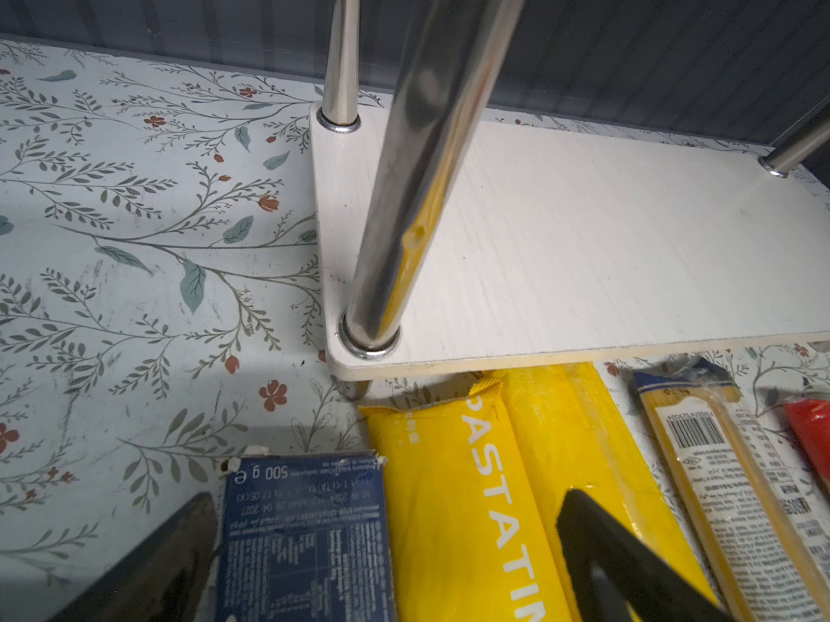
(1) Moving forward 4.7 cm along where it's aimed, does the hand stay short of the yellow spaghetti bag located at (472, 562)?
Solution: no
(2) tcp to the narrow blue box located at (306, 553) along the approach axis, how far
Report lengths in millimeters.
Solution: approx. 24 mm
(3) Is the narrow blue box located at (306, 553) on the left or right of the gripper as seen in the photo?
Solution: left
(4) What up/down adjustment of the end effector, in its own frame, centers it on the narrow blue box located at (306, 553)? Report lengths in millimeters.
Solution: down 61 mm
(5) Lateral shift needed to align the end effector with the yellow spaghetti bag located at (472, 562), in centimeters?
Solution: right 3.9 cm
